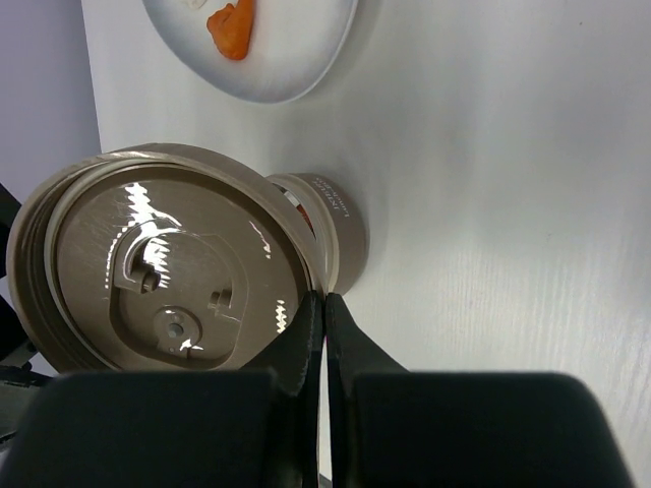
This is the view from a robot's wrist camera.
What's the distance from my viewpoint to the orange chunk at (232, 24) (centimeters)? Estimated at 34.0 centimeters.
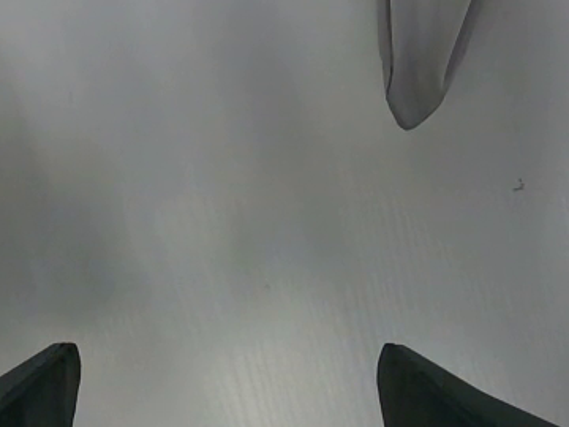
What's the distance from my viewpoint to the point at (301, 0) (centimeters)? Estimated at 27.4 centimeters.
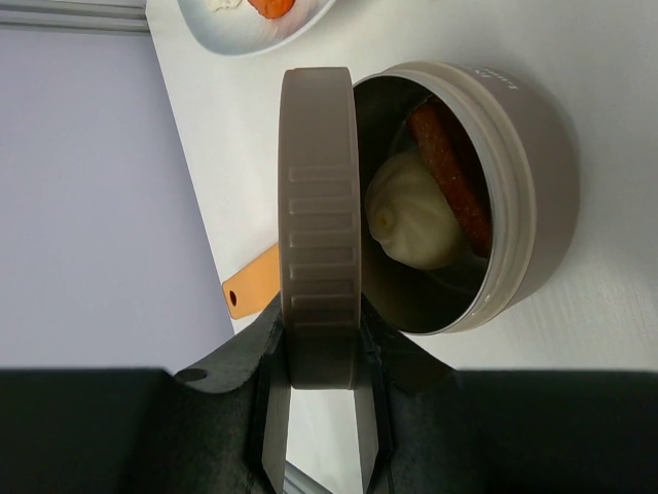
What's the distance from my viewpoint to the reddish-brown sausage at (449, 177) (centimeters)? Estimated at 15.6 centimeters.
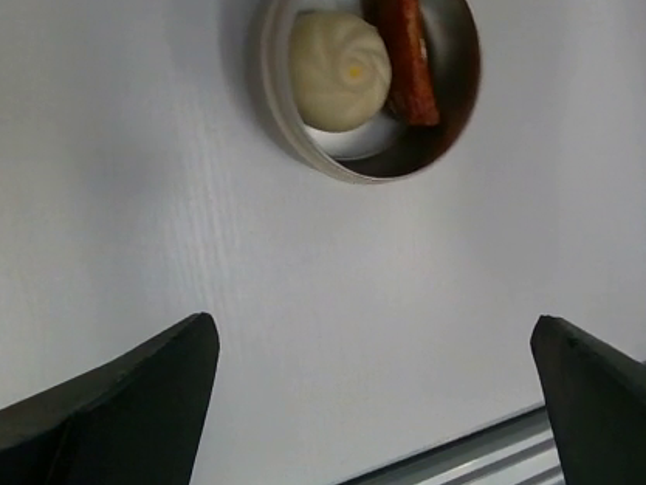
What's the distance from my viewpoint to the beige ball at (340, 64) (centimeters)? Estimated at 28.6 centimeters.
